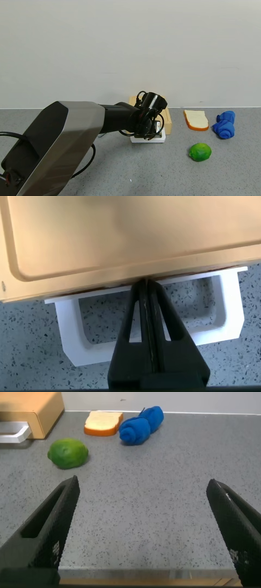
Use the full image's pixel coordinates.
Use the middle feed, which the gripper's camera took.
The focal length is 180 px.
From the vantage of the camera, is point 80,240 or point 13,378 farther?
point 13,378

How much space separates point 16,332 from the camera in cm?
17.8

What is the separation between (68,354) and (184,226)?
0.12 metres

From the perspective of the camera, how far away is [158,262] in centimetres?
10.3

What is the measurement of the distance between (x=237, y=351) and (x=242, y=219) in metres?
0.14

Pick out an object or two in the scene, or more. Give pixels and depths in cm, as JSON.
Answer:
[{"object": "white rectangular loop handle", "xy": [227, 313], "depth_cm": 13.9}, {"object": "flat pale yellow-tan drawer box", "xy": [140, 234], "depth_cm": 10.8}]

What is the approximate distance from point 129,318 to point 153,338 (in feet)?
0.06

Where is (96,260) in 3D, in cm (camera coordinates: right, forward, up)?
(-2.0, 10.6, 2.0)

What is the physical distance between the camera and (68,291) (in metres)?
0.11

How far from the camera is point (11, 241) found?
10.5 centimetres

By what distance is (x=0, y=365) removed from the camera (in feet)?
0.58

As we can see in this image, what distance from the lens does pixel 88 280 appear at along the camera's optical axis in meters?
0.10

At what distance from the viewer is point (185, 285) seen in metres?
0.18

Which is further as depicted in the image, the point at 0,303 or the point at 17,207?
the point at 0,303

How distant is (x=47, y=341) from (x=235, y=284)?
181mm

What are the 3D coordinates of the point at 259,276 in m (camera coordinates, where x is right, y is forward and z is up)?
(0.136, 0.183, 0.018)

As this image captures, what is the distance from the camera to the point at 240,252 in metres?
0.10
